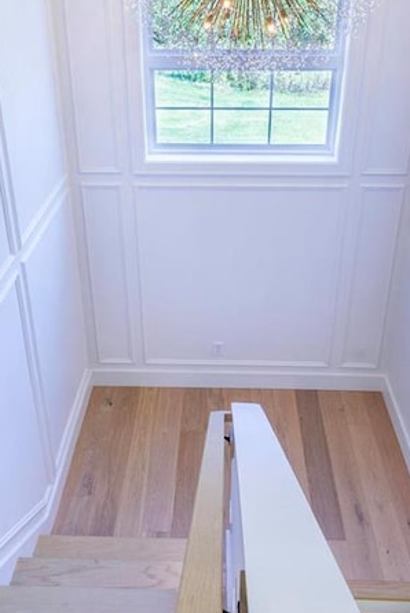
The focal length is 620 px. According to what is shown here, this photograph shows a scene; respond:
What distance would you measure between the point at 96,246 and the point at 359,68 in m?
1.77

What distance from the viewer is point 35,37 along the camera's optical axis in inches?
104

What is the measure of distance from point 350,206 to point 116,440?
1.94 m

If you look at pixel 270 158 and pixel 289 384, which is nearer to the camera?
pixel 270 158

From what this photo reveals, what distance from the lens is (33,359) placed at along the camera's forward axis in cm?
293

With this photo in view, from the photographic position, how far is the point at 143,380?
13.8 feet

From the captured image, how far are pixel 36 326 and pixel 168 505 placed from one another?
1250 millimetres

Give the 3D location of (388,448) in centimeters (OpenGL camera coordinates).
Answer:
(105, -78, -380)

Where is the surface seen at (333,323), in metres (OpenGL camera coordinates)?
(0.79, -0.08, -3.91)

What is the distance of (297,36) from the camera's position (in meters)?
2.69

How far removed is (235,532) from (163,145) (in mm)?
2229

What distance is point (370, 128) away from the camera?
3173 millimetres

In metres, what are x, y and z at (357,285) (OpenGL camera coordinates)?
(0.90, 0.15, -3.73)

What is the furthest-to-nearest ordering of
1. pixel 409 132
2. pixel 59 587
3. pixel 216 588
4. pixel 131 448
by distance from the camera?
pixel 131 448 → pixel 409 132 → pixel 59 587 → pixel 216 588

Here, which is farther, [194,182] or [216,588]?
[194,182]

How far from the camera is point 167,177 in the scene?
11.1ft

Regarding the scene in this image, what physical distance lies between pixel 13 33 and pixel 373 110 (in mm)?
1830

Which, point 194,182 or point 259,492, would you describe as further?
point 194,182

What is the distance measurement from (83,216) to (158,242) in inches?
18.2

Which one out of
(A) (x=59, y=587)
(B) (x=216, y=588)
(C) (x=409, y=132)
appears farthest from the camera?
(C) (x=409, y=132)

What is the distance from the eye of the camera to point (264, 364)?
412 centimetres

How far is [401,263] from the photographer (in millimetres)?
3610

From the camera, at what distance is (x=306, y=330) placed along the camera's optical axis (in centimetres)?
395
